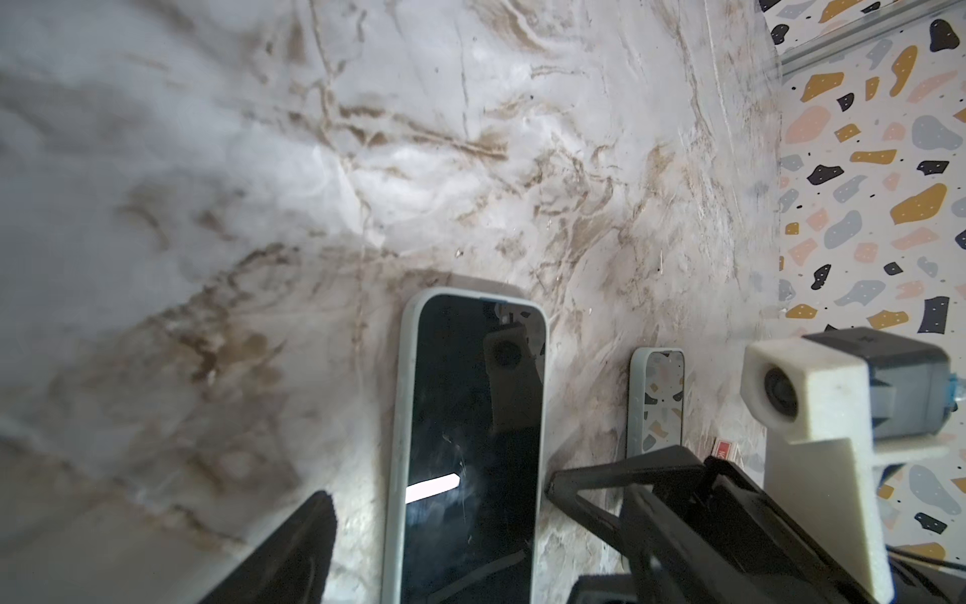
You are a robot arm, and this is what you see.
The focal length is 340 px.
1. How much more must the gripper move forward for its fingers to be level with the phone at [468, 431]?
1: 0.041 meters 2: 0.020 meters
1: 0.041 meters
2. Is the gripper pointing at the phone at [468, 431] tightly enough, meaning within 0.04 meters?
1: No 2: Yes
2: Yes
